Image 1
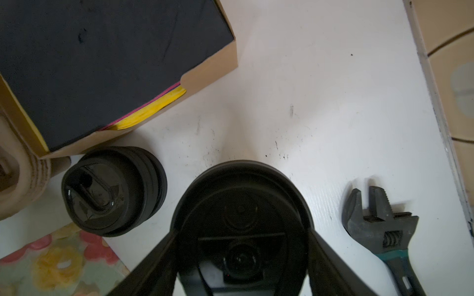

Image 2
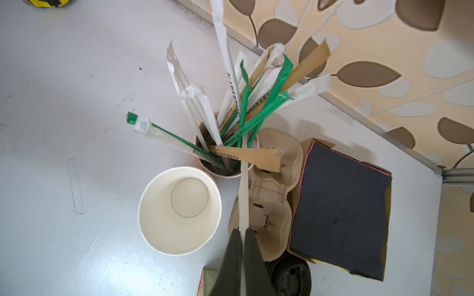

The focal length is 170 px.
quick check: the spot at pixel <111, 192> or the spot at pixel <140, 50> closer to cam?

The spot at pixel <111, 192>

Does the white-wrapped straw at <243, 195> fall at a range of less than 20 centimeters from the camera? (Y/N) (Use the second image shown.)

Y

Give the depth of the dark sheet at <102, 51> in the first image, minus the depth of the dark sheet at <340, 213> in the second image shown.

-17.8 centimeters

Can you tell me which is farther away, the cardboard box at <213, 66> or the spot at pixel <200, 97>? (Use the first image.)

The spot at pixel <200, 97>

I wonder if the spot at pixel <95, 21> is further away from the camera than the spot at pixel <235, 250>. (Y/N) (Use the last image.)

Y

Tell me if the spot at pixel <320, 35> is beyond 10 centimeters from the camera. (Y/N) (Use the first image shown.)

Y

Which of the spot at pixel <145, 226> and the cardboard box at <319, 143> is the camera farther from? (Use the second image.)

The cardboard box at <319, 143>

